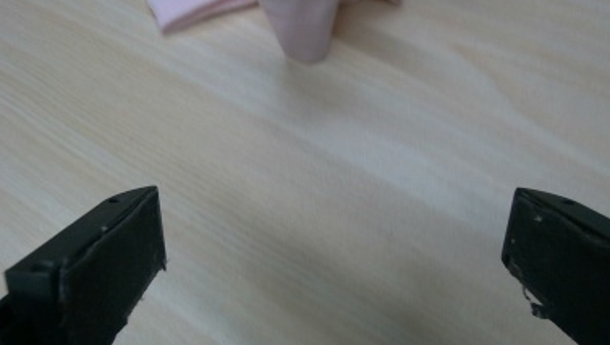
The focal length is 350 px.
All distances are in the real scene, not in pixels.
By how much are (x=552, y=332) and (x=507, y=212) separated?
4.5 centimetres

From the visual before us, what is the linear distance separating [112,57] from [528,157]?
198mm

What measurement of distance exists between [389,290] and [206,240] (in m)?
0.076

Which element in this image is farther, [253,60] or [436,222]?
[253,60]

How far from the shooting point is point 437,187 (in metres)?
0.147

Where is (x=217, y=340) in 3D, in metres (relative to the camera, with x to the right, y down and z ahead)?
(-0.033, 0.064, 0.132)

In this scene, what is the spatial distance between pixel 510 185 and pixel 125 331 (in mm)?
165

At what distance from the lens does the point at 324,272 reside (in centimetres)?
13.9

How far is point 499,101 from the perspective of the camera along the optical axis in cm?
15.7

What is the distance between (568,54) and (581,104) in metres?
0.024

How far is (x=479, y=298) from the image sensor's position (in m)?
0.132

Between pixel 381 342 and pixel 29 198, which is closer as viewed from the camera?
pixel 381 342

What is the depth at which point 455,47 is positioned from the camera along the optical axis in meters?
0.162

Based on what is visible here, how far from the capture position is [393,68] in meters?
0.163

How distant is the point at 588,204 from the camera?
14.0 centimetres

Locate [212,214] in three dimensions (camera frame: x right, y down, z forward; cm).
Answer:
(-3.9, 1.8, 14.7)

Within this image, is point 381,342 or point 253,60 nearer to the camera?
point 381,342

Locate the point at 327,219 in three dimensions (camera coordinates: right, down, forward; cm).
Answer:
(0.9, 1.9, 14.5)

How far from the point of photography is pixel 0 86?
0.173 meters

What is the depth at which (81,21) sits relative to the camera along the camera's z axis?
18.4 centimetres

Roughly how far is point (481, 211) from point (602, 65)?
86 mm
